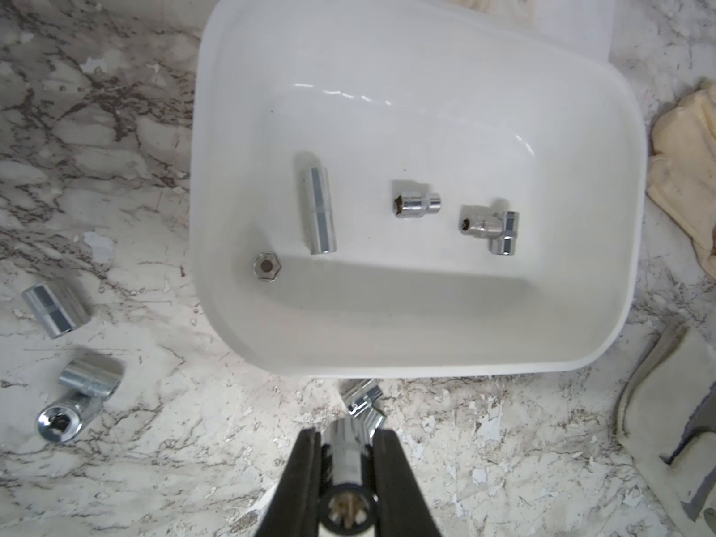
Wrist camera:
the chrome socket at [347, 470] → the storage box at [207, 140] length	4.6 inches
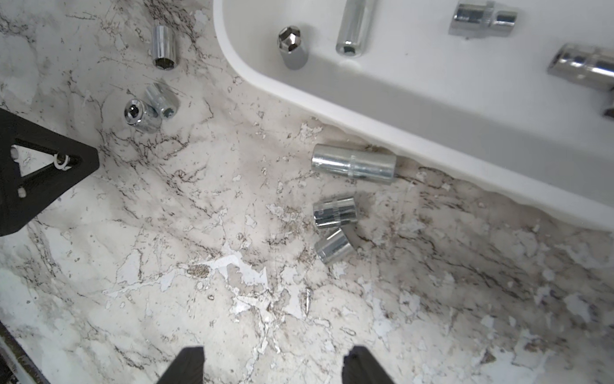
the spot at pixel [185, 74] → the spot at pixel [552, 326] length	10.6 inches
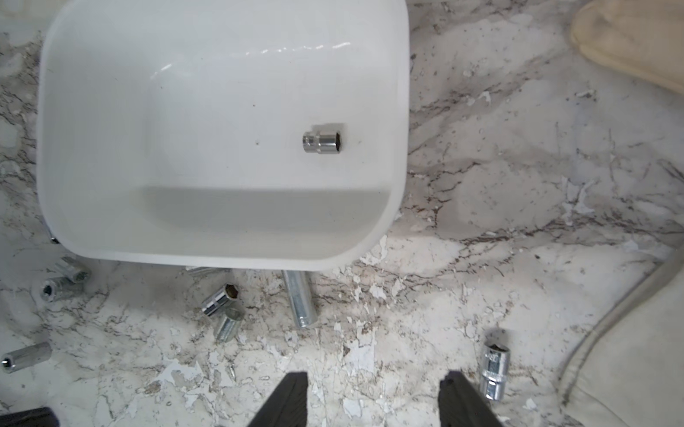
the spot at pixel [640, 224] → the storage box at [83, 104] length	15.2 inches
